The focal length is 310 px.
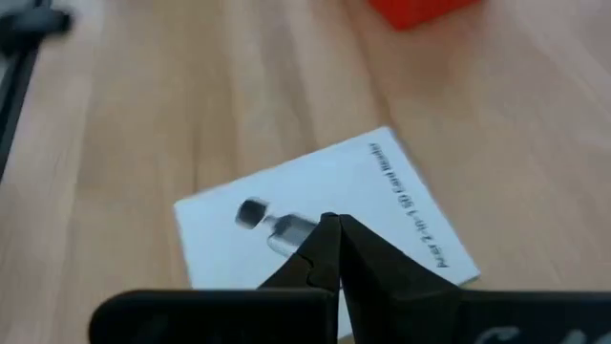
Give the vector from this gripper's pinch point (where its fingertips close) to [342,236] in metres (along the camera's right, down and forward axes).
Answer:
(-0.001, -0.001, -0.023)

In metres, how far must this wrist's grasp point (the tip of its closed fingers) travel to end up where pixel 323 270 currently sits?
0.045

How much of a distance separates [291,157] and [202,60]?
10.2cm

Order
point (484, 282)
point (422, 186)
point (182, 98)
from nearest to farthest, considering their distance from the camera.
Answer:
point (484, 282)
point (422, 186)
point (182, 98)

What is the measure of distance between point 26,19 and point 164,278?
0.778 feet

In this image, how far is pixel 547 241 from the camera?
5.89 inches

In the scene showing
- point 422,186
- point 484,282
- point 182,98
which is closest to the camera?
point 484,282

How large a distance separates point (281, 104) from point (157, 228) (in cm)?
10.2

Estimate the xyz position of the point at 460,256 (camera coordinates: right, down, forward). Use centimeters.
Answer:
(7.5, 4.0, 14.9)

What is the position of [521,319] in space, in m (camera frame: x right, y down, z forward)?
(0.025, 0.017, 0.035)

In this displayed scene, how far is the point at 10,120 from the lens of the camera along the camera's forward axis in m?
0.202

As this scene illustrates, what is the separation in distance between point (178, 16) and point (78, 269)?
19.1cm

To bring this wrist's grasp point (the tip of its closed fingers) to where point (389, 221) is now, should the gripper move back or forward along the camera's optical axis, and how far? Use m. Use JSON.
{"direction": "forward", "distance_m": 0.049}

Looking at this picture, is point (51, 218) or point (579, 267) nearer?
point (579, 267)

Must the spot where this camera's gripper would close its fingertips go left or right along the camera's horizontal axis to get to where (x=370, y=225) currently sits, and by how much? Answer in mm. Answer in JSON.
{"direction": "right", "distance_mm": 22}

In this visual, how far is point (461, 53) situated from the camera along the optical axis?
0.673 ft

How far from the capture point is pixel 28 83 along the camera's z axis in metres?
0.216

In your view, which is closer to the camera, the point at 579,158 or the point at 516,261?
the point at 516,261

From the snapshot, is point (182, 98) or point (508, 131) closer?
point (508, 131)

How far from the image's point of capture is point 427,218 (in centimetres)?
15.8

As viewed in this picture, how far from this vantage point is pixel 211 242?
0.159 meters

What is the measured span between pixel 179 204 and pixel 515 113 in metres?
0.201

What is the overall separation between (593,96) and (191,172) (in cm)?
24.3

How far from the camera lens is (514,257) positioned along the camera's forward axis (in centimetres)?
14.7

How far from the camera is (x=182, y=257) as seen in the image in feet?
0.513

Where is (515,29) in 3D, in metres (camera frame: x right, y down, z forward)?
(0.145, -0.101, 0.212)

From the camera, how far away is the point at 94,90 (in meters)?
0.210
